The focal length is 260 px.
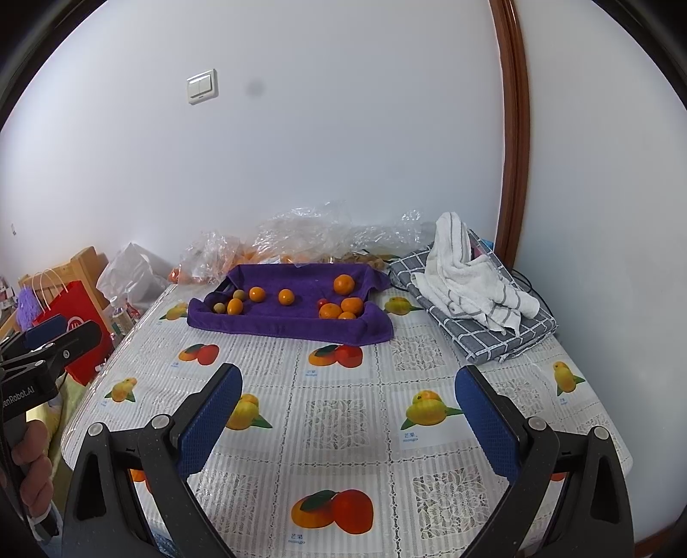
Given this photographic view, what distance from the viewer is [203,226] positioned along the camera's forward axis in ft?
2.22

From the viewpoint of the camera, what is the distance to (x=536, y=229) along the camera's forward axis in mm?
533

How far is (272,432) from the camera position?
28.6 cm

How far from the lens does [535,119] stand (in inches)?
16.59

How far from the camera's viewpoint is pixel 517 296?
398 millimetres

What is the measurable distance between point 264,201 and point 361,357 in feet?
1.59

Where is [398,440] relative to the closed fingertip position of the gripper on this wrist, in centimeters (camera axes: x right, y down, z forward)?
(5.7, 13.5, 14.2)

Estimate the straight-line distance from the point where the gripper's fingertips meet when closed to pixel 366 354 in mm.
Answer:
278

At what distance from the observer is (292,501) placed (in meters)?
0.21

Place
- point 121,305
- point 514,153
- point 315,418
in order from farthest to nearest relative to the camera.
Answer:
point 121,305 → point 514,153 → point 315,418

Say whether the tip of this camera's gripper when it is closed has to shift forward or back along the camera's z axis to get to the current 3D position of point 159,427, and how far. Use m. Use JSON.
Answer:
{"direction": "back", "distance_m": 0.068}

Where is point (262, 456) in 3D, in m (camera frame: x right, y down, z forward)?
(-0.100, 0.192, 0.256)

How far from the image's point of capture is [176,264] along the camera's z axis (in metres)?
0.74

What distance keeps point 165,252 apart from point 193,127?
41.5 centimetres

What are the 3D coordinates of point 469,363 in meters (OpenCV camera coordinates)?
(0.184, 0.108, 0.361)

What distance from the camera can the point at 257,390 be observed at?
34.6cm

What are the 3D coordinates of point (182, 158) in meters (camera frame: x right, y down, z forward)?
(-0.460, -0.373, 0.562)

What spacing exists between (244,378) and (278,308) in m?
0.18

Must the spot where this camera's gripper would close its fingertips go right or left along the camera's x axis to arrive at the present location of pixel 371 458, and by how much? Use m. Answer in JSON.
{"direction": "right", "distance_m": 0.025}

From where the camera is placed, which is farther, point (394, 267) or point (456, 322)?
point (394, 267)

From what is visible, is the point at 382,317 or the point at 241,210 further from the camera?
the point at 241,210

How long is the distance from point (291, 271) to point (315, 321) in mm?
218

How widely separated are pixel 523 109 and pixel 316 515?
0.86m

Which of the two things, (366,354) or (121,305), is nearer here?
(366,354)

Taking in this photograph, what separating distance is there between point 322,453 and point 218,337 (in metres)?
0.30

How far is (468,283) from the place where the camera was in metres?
0.42

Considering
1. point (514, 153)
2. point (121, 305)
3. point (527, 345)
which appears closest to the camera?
point (527, 345)
